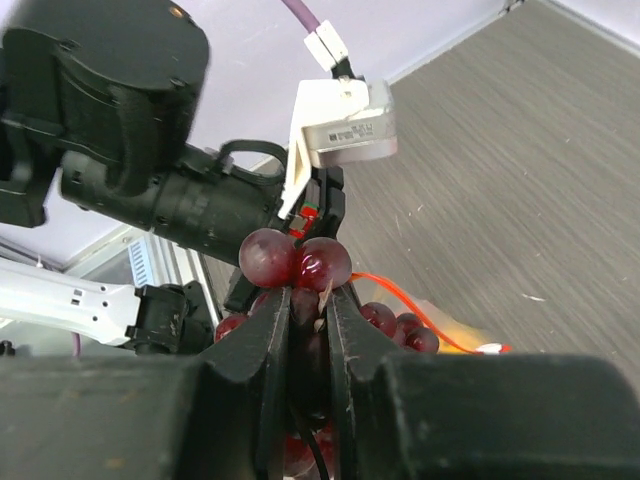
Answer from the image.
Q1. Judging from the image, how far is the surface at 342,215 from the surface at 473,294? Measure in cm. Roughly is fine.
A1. Roughly 33 centimeters in a straight line.

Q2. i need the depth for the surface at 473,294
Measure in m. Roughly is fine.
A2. I'd say 0.48 meters.

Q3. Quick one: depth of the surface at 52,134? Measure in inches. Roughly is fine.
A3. Maybe 7 inches.

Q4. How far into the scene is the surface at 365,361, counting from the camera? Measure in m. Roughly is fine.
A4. The depth is 0.08 meters.

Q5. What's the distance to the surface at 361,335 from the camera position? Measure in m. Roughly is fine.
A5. Looks like 0.09 meters.

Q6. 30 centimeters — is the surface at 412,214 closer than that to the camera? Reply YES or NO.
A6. NO

